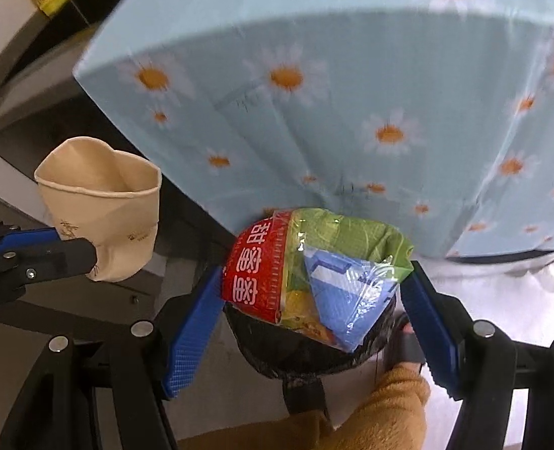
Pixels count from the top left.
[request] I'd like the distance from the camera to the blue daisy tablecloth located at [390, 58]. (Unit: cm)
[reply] Approximately 16 centimeters
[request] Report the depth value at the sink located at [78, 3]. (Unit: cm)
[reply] Approximately 47 centimeters
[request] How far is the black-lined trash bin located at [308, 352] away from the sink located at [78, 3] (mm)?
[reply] Approximately 876 millimeters
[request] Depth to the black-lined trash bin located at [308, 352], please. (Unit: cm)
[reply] Approximately 46 centimeters
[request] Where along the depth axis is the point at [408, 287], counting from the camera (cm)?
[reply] Approximately 10 centimeters
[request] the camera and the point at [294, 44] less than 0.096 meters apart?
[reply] No
